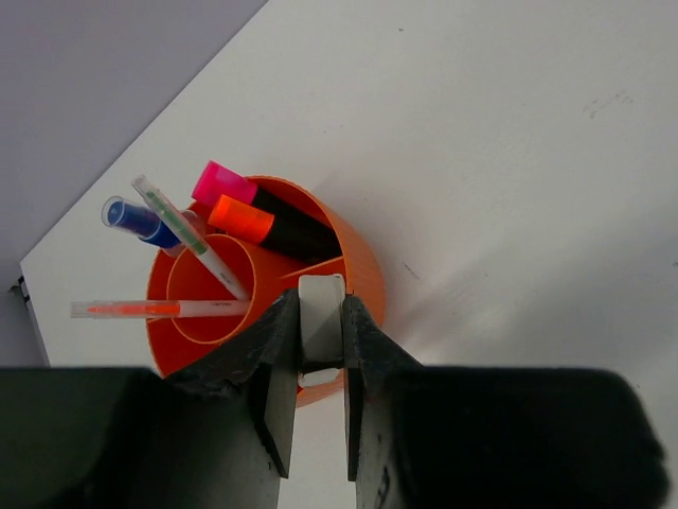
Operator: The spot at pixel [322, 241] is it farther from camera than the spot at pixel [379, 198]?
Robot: No.
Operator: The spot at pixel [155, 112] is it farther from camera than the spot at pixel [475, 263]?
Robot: Yes.
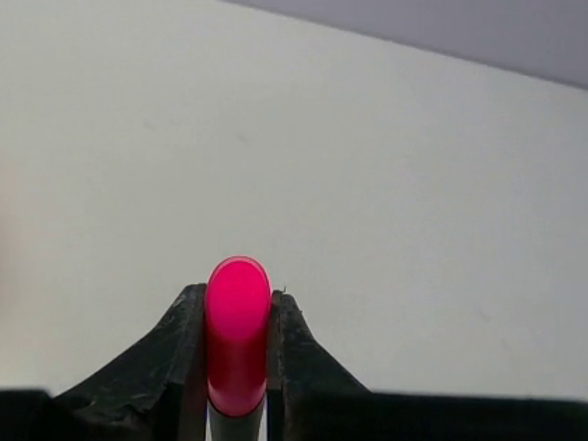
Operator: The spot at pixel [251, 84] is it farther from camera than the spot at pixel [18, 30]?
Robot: Yes.
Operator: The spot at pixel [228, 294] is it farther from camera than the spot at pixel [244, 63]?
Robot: No.
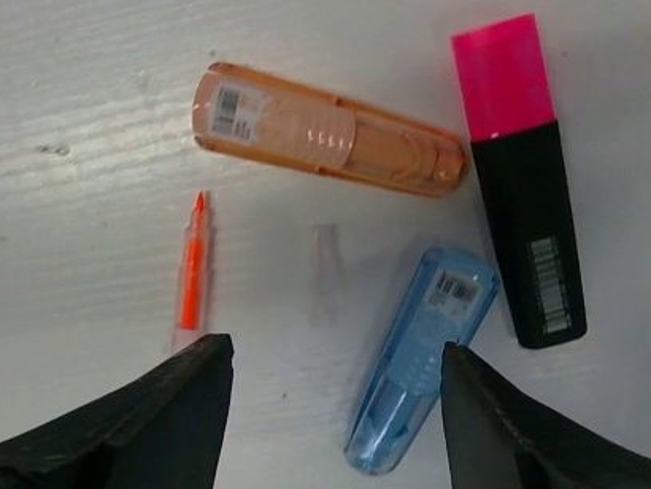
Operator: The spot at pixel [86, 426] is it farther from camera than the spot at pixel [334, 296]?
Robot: No.
